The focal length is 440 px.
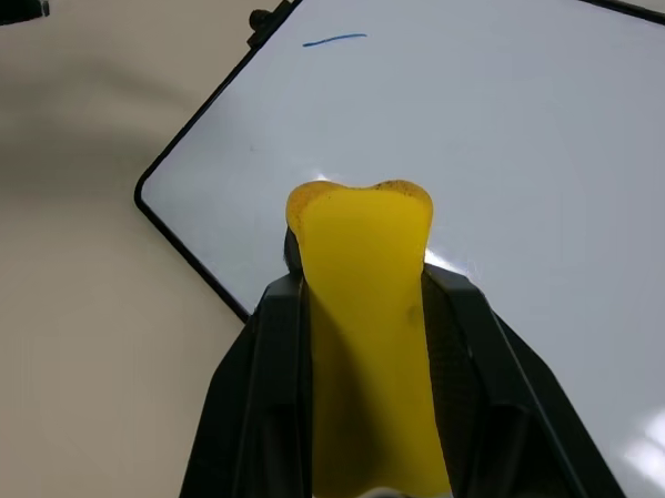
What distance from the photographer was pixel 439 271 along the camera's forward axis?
0.10m

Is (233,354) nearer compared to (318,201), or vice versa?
(233,354)

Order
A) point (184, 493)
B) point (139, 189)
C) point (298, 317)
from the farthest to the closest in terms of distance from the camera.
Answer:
1. point (139, 189)
2. point (298, 317)
3. point (184, 493)

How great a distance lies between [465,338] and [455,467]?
22 mm

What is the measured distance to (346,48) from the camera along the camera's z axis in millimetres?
200

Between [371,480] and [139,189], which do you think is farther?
[139,189]

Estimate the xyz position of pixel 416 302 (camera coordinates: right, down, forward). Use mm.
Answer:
(18, 11, 93)

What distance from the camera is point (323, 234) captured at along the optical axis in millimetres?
94

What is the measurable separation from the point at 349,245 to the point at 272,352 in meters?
0.03

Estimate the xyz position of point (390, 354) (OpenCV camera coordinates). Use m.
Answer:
(0.012, 0.021, 0.090)

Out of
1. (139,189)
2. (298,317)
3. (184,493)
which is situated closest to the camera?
(184,493)

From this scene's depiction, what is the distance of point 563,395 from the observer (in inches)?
2.58

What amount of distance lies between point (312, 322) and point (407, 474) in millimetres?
35

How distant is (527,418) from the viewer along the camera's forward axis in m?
0.06

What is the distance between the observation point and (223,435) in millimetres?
60

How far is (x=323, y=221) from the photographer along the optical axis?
0.313ft

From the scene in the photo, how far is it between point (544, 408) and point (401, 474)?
0.119 feet

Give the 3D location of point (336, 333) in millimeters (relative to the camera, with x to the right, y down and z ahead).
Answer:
(1, 17, 90)

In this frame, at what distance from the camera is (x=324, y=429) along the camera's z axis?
0.09m

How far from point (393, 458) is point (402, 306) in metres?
0.03

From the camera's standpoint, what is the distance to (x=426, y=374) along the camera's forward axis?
90mm

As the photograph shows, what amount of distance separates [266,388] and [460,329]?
0.03 m
